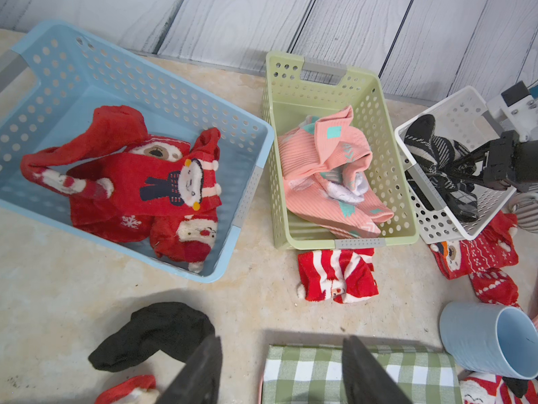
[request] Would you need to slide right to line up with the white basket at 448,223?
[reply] yep
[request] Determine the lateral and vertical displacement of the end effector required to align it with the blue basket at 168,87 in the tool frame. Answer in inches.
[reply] 5.7in to the left, 3.7in up
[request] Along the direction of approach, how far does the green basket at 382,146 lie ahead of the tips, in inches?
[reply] approximately 13.1in
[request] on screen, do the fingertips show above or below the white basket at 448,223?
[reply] below
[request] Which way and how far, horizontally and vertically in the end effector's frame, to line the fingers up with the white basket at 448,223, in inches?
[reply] 11.1in to the right, 3.6in down
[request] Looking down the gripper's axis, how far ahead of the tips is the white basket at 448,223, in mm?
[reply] approximately 262mm
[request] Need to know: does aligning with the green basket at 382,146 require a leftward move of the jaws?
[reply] nope
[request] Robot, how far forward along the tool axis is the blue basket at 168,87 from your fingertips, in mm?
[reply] approximately 281mm
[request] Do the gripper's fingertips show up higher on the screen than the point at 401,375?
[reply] yep
